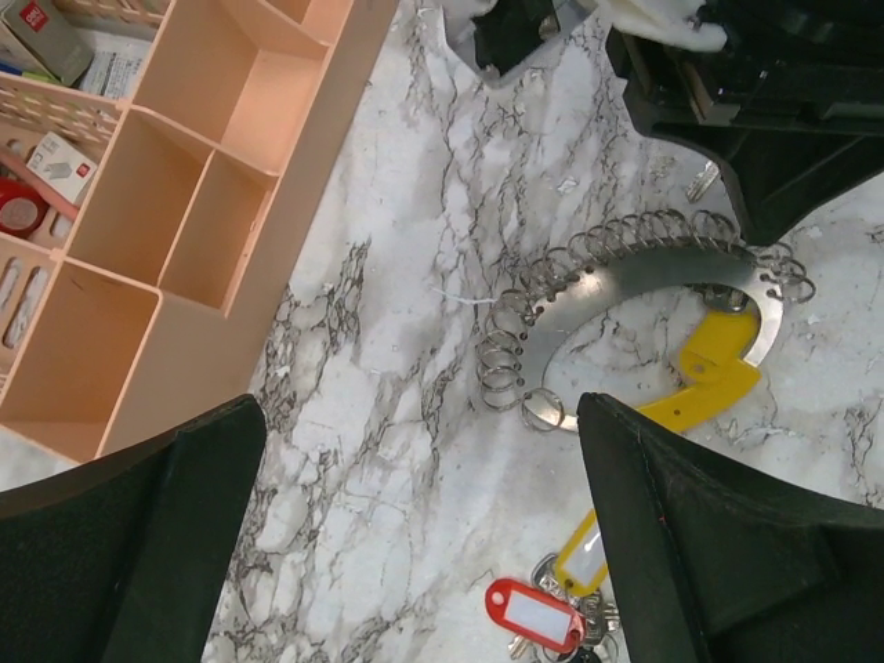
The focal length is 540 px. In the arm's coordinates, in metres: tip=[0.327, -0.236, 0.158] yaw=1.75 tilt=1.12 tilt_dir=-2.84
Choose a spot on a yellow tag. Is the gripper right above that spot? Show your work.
Yellow tag: pixel (586, 549)
Going straight down, the gripper lands at: (495, 434)
Error right in the picture: about 0.043 m
Error up in the picture: about -0.056 m
Picture right, in the arm's axes = (cos(yaw), sin(yaw)) = (cos(1.75), sin(1.75)) = (-0.178, 0.984)
Picture up, in the arm's axes = (-sin(yaw), cos(yaw)) = (-0.984, -0.178)
Move = error right * picture right + error up * picture up = 0.043 * (-0.178, 0.984) + (-0.056) * (-0.984, -0.178) = (0.047, 0.052) m
New position = tip + move = (0.327, -0.236) + (0.047, 0.052) = (0.374, -0.184) m
Distance to move = sqrt(0.047^2 + 0.052^2) = 0.070 m
Lined up (within 0.02 m)? 0.070 >= 0.02, so no
